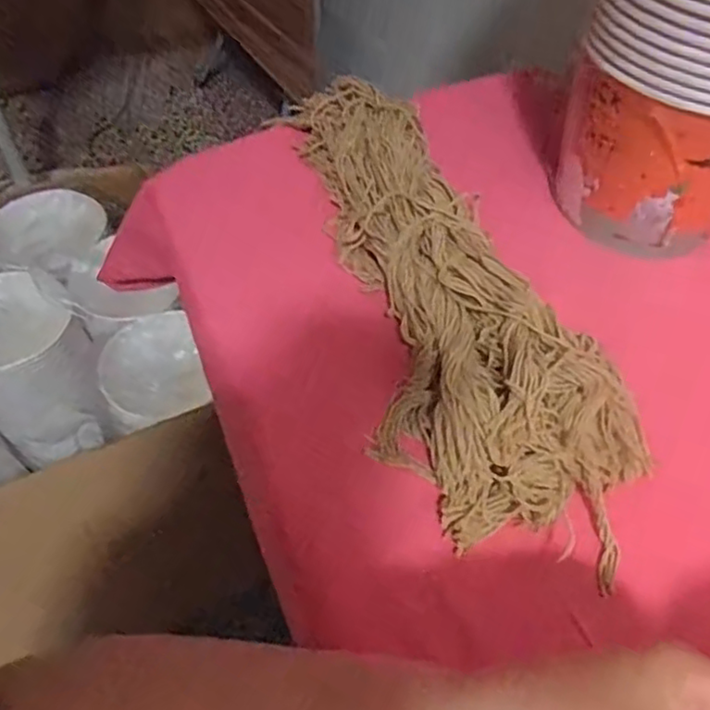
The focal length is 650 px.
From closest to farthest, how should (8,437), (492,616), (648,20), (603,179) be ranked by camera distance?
1. (492,616)
2. (648,20)
3. (603,179)
4. (8,437)

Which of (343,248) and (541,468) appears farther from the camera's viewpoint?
(343,248)

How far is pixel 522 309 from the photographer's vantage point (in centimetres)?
38.9

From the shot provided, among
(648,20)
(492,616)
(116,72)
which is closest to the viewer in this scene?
(492,616)

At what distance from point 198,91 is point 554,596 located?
201.1cm

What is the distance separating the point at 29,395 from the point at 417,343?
68.3 cm

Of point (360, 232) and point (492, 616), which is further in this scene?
point (360, 232)

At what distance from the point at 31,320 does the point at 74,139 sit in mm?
1114

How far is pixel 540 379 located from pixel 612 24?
227 millimetres

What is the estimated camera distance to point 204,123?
199.5 cm

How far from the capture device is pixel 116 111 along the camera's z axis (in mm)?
1893

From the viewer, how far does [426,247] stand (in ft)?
1.426

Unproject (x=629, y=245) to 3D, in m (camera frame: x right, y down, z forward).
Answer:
(0.215, -0.086, 0.510)

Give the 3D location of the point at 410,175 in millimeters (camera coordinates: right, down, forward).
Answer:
(40, -129, 469)

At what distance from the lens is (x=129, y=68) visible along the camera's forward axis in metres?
1.925

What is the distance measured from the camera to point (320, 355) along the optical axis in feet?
1.479

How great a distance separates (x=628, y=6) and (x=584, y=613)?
1.143ft

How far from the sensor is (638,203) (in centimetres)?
46.6

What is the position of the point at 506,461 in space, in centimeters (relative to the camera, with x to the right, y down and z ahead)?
(8.1, 5.7, 34.5)

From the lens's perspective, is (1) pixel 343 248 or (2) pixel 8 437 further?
(2) pixel 8 437

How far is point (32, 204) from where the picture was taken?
0.975 m

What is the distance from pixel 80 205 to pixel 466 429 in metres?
0.838

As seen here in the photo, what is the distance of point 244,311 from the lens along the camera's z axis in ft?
1.543
